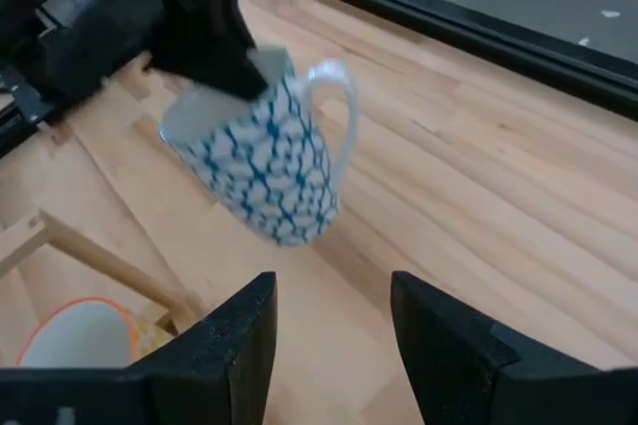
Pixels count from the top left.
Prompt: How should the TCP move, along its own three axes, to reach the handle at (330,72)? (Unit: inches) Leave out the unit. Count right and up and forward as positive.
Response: (0.2, 2.2, 5.1)

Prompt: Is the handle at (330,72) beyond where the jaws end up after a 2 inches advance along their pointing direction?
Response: Yes.

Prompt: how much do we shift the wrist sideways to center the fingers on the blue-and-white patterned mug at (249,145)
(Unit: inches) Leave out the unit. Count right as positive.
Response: -1.5

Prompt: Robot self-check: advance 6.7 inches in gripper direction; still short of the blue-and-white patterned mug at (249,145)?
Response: No.

